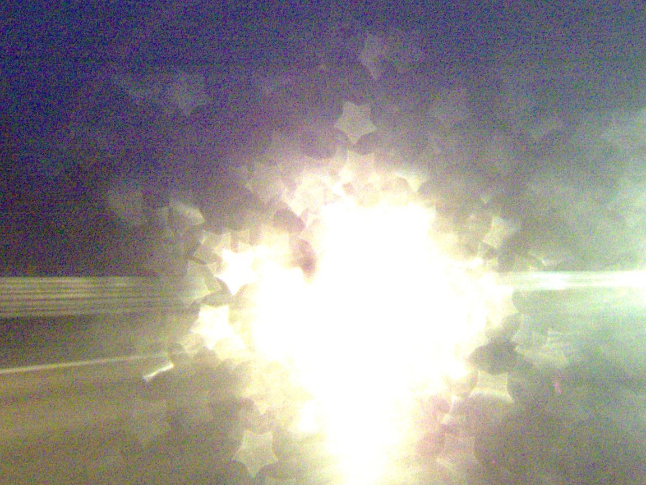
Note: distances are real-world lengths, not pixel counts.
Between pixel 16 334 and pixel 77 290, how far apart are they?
1.32 meters

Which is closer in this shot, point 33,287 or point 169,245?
point 33,287

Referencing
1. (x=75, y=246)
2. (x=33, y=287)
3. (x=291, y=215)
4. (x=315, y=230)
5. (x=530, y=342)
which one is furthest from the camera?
(x=315, y=230)

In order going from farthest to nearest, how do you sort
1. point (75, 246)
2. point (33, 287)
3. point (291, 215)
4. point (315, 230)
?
1. point (315, 230)
2. point (291, 215)
3. point (75, 246)
4. point (33, 287)

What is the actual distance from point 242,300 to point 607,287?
61.8 ft

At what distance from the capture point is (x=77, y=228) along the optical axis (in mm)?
15948

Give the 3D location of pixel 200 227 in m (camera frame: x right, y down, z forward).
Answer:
(-3.96, -0.45, 18.16)

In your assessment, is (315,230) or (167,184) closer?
(167,184)

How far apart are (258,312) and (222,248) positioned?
3912mm

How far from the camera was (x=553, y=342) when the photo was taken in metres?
10.0

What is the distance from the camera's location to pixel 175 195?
1691 cm

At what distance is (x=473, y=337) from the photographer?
974 cm

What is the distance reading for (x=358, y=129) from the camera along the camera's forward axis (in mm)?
2091

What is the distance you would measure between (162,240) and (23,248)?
350 cm

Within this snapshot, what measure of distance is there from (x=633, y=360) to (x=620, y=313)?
8188 millimetres

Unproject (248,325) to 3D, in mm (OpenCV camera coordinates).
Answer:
(-1782, 1937, 13435)

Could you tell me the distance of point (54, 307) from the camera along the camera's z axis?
36.1ft

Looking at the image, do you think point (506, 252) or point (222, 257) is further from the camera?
point (506, 252)

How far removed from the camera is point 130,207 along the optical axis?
15.7 metres

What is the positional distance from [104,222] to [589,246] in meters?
25.6

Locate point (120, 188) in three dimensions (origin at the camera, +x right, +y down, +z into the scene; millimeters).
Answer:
(-5427, -1388, 15202)

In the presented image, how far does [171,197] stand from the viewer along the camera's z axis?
17.1m

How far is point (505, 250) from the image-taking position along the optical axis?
1041 inches
